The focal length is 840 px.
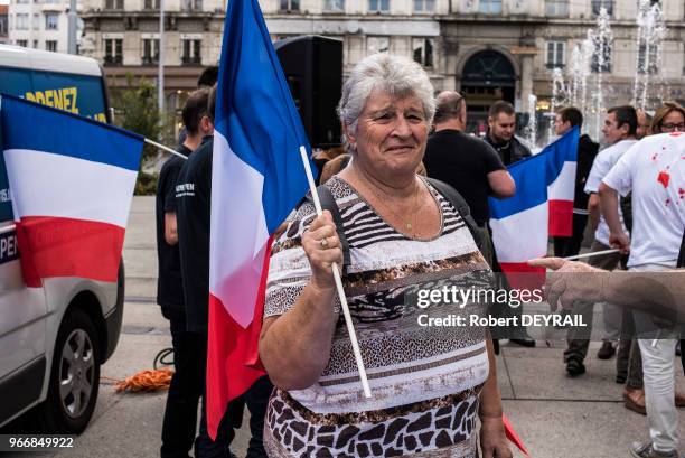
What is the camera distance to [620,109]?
7113 mm

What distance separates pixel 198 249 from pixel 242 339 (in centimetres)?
128

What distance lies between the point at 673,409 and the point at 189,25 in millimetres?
52716

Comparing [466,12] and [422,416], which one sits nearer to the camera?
[422,416]

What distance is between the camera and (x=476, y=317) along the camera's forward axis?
99.5 inches

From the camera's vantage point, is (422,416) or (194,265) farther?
(194,265)

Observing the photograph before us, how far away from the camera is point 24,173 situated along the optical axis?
13.2 ft

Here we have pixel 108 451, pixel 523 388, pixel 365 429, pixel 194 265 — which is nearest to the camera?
pixel 365 429

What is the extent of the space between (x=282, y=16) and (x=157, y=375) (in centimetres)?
4965

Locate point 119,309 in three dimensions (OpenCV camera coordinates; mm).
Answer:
(-1544, 557, 5785)

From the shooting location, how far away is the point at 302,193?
9.06 feet

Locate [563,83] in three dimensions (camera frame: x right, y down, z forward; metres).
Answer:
(13.70, -9.02, 51.84)

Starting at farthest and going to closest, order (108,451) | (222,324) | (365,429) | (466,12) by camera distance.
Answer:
1. (466,12)
2. (108,451)
3. (222,324)
4. (365,429)

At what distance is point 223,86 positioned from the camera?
9.07 ft

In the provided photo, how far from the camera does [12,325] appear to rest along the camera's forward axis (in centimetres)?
419

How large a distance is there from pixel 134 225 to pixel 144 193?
29.5ft

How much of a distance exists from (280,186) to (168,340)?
500 cm

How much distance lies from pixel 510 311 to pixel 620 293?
0.33m

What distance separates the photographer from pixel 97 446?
4.94 meters

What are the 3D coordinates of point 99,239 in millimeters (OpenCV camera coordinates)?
(-1264, 52, 4344)

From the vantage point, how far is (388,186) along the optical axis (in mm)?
2547

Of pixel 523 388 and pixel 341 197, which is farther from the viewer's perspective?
pixel 523 388

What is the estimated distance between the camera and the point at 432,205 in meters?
2.64
